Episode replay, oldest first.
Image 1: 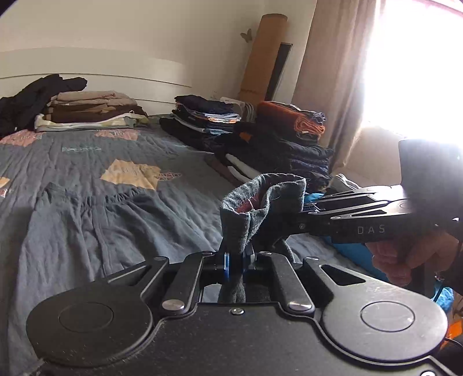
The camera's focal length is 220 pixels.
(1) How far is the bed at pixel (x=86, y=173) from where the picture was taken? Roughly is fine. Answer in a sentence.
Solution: It's about 53 centimeters away.
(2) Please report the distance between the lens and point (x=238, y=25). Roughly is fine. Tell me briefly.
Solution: Around 164 centimeters.
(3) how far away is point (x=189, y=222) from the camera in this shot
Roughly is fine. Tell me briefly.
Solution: Looks like 48 centimeters.
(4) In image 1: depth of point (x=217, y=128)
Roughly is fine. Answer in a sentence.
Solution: It's roughly 106 centimeters from the lens.
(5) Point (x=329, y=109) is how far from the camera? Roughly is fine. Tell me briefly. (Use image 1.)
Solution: Around 130 centimeters.
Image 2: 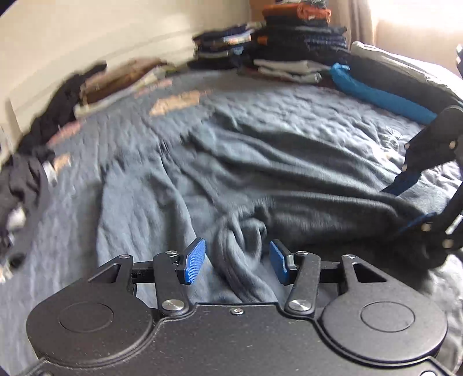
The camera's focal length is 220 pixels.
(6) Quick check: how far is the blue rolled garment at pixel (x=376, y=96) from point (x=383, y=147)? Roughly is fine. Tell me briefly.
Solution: Approximately 23 centimeters.
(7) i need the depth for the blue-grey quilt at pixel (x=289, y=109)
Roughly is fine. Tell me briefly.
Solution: Approximately 48 centimeters.
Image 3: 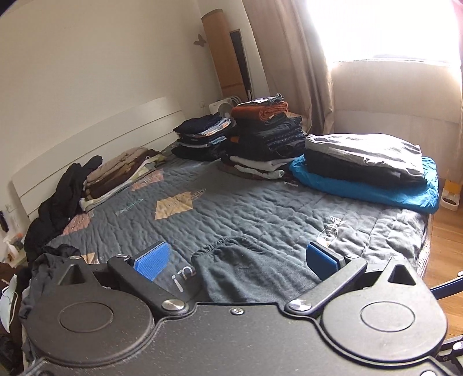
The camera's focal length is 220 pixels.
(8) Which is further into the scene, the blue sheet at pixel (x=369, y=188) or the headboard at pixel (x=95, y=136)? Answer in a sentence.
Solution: I'd go with the headboard.
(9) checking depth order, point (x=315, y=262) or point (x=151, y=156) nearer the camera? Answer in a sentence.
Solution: That's point (x=315, y=262).
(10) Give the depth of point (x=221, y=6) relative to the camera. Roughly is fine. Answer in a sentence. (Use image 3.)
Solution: Point (x=221, y=6) sits about 154 centimeters away.
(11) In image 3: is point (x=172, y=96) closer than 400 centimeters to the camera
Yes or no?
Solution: yes
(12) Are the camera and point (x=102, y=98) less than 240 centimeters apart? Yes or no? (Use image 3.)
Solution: yes
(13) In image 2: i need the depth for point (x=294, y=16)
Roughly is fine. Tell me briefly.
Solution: About 54 centimeters.
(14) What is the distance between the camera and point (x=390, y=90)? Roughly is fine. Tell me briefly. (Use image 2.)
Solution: Close to 42 centimeters.
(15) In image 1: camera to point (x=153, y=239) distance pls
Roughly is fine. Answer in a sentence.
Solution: The depth is 36 centimeters.
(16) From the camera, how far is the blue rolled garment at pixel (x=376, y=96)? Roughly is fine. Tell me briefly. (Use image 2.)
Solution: Roughly 45 centimeters.
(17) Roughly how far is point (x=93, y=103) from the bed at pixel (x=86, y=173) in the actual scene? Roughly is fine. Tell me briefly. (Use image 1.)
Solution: Looks like 64 centimeters.
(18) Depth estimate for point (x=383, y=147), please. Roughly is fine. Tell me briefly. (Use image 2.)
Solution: Depth: 33 centimeters.
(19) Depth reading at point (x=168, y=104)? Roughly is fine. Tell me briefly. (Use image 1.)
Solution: Around 158 centimeters.
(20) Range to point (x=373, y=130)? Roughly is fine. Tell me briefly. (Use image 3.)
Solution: 134 centimeters.
